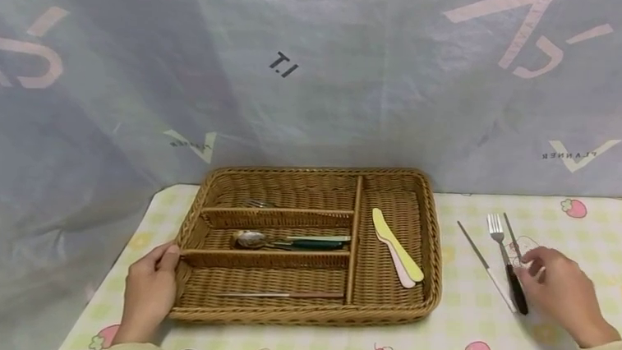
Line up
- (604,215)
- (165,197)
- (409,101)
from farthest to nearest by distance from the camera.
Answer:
(165,197) > (604,215) > (409,101)

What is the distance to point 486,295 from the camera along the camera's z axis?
0.55 meters

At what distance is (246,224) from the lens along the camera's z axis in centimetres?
70.3

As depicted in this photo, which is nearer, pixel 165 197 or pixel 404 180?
pixel 404 180

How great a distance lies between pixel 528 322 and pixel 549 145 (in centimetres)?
30.0

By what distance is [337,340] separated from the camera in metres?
0.55

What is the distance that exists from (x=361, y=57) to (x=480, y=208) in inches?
15.60

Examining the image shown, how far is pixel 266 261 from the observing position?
0.64 metres

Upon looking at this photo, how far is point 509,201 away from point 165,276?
56.8 centimetres

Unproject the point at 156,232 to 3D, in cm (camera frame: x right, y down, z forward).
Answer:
(-25.7, 10.9, 74.2)

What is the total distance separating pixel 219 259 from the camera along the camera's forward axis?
25.49 inches

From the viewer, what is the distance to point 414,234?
0.64 m

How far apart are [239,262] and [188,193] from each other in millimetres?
227

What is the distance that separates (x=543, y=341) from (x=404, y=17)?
50.2 centimetres

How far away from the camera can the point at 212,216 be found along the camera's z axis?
0.71 metres

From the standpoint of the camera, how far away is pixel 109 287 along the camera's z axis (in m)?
0.68

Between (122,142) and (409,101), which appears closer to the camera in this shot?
(409,101)

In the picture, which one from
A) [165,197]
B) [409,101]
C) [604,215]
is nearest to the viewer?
[409,101]

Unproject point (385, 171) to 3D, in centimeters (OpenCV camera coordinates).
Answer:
(13.4, -0.6, 69.4)

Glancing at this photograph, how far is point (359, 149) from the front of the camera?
627 millimetres

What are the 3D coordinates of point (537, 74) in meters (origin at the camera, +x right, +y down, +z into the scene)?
(0.280, -0.140, 0.437)

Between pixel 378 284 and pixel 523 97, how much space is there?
373 millimetres

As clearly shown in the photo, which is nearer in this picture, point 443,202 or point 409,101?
point 409,101
